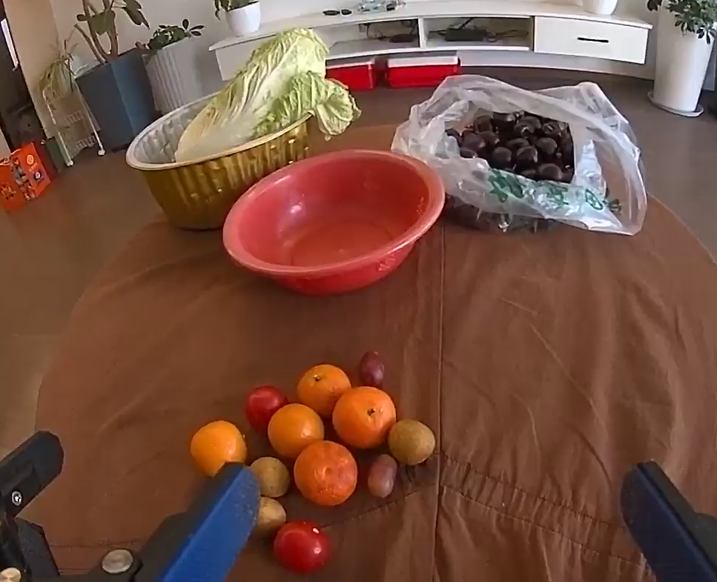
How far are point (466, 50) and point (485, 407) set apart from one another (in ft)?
6.55

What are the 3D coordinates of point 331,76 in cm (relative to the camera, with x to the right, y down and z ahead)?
(-16.9, -107.8, 211.7)

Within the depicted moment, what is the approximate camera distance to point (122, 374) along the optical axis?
1.206ft

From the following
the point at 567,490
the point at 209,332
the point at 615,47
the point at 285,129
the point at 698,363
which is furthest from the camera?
the point at 615,47

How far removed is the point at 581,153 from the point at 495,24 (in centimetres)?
191.4

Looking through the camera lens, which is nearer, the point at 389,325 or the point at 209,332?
the point at 389,325

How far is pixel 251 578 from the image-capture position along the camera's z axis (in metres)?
0.22

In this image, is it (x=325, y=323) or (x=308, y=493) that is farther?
(x=325, y=323)

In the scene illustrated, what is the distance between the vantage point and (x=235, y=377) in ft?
1.12

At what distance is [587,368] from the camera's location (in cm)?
28.7

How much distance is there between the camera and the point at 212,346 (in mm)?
370

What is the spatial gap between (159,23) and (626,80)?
2.56 meters

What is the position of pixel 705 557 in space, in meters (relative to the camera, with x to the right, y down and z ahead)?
(0.059, 0.046, 0.052)

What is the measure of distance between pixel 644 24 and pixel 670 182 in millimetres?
869

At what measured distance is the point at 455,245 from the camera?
41.0 cm

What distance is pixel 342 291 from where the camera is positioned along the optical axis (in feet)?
1.22

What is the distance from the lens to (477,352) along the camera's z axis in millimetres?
316

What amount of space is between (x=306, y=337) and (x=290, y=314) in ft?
0.11

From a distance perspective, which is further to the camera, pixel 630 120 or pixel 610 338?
pixel 630 120

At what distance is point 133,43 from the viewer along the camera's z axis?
2.11 meters

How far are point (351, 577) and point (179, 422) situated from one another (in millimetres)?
177

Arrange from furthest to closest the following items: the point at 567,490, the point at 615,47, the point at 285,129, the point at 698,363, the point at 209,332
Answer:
the point at 615,47 > the point at 285,129 > the point at 209,332 > the point at 698,363 > the point at 567,490

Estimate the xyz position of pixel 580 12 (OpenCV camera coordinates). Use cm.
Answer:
(92.5, -130.3, 160.2)
